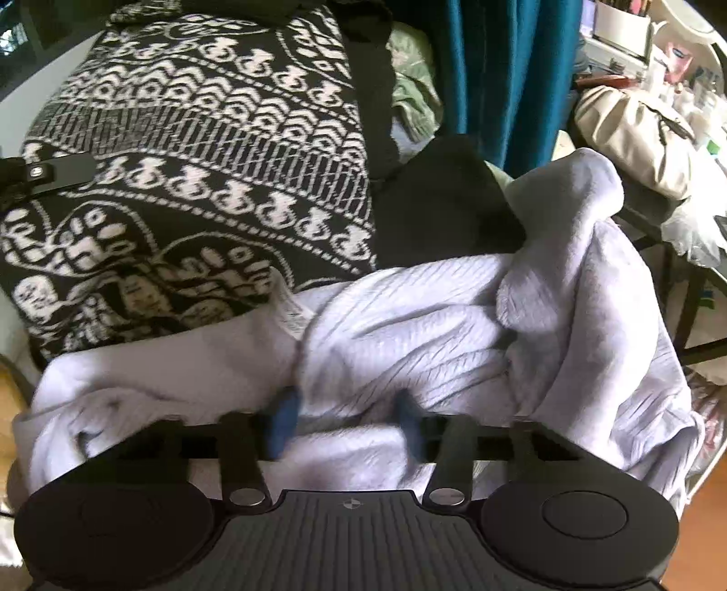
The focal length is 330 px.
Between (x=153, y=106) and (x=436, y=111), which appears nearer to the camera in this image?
(x=153, y=106)

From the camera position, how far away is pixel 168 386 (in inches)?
5.34

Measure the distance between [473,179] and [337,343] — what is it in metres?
0.143

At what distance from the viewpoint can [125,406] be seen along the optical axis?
11.0cm

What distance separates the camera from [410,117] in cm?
25.3

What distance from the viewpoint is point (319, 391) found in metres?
0.146

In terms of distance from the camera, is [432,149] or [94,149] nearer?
[94,149]

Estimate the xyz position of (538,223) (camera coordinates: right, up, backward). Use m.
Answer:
(0.118, 0.058, -0.184)

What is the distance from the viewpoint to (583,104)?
1.115ft

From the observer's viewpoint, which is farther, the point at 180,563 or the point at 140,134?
the point at 140,134

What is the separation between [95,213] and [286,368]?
12.3 cm

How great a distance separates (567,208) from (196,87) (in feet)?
0.697

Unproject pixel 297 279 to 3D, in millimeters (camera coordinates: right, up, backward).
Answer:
(-27, 20, -180)

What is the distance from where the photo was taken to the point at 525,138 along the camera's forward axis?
1.040ft

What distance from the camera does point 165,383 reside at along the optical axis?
0.447 ft

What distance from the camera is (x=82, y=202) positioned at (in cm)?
12.4

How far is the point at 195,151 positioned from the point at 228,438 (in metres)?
0.138

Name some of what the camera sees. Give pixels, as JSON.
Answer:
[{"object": "rumpled pale lavender garment", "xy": [409, 328]}]
